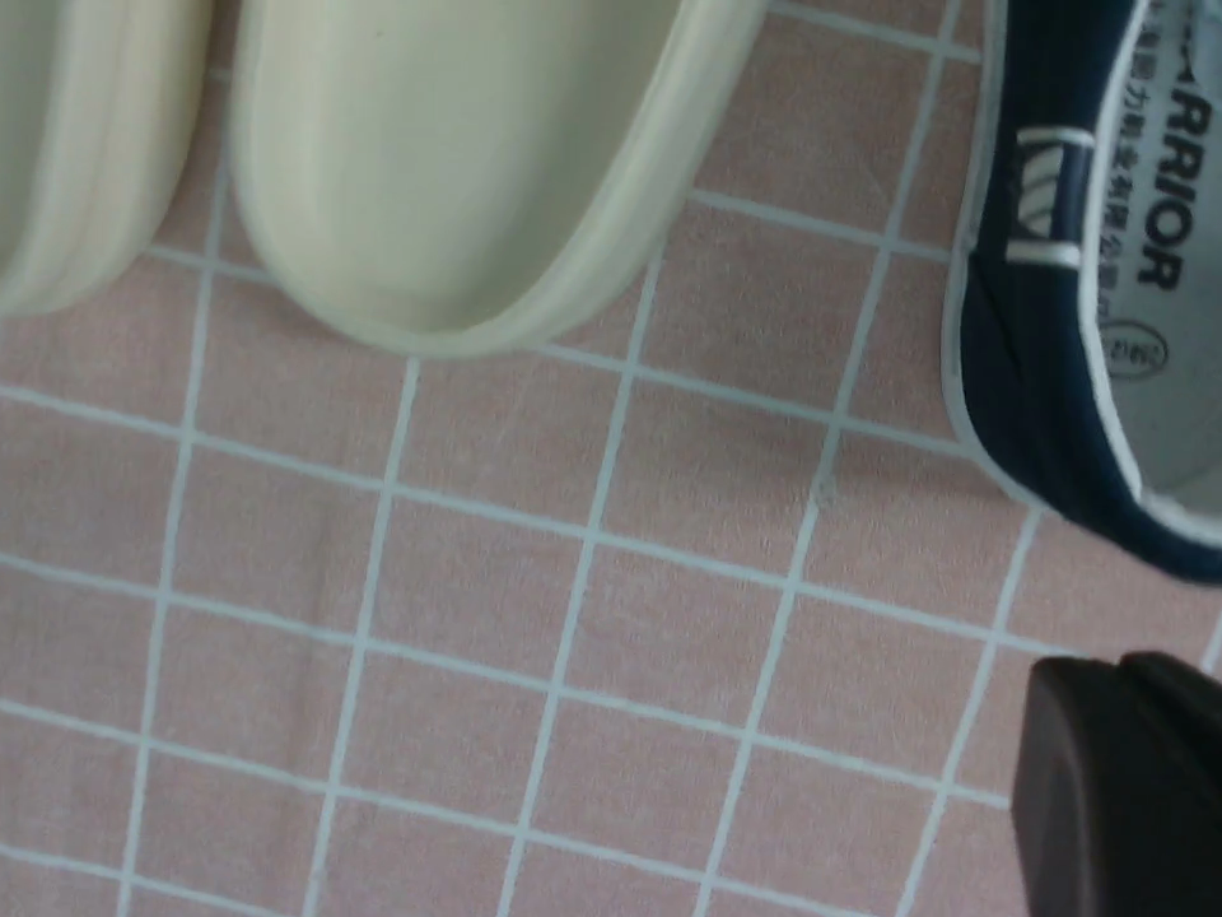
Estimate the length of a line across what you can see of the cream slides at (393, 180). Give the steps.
Actual size ≈ 9.3 cm
Opposite edges: (233, 180), (691, 180)
Size in the image = 691 − 233 = 458 px
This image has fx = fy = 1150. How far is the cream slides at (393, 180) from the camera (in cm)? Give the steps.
Depth = focal length × actual size ÷ size in the image = 1150 × 9.3 ÷ 458 = 23.4 cm
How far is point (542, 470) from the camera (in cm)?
27.6
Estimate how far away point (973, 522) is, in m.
0.270
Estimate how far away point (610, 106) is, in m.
0.232
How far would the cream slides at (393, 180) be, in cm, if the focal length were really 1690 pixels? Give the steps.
Depth = focal length × actual size ÷ size in the image = 1690 × 9.3 ÷ 458 = 34.3 cm
